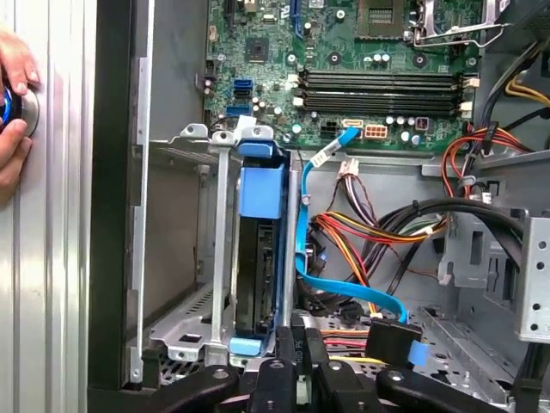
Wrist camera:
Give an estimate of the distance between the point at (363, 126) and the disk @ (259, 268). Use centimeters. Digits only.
18.5
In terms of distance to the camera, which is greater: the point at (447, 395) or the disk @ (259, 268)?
disk @ (259, 268)
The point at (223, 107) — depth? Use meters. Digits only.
0.324
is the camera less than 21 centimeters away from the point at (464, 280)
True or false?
False.
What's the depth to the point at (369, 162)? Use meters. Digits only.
0.321
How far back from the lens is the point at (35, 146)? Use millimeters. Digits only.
367
